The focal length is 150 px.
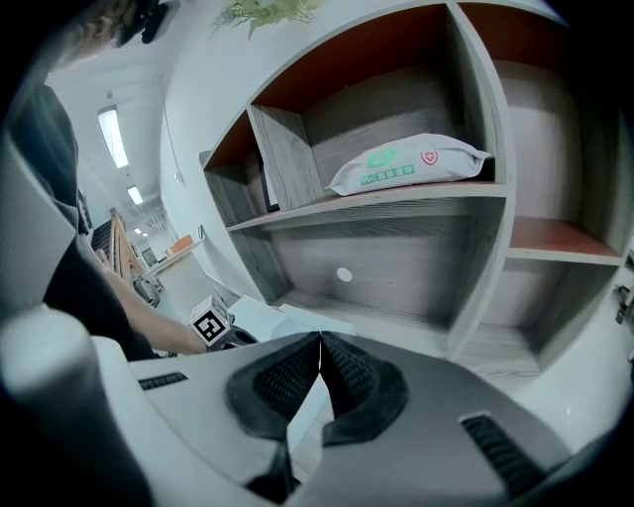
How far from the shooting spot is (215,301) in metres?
0.30

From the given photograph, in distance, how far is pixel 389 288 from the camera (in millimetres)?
372

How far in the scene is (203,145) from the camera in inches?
21.08

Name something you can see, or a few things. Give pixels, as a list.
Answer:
- shelf board (396, 203)

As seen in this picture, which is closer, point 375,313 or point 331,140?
point 331,140

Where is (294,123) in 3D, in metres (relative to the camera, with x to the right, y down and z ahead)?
(-0.051, -0.283, 0.254)

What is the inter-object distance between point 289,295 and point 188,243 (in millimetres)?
1157

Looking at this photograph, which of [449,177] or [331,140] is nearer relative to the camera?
[449,177]

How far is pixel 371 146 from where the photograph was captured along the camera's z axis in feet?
0.76

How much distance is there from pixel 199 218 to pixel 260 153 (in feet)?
3.64

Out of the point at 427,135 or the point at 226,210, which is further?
the point at 226,210

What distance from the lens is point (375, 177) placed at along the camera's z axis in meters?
0.17

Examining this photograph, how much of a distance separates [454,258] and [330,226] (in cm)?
29.3

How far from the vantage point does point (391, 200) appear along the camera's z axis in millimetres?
152

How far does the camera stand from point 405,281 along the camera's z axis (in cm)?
33.5

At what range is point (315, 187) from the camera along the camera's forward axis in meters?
0.32

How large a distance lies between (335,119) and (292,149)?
0.350 ft

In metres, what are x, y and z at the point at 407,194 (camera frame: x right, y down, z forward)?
(0.094, -0.065, 0.139)
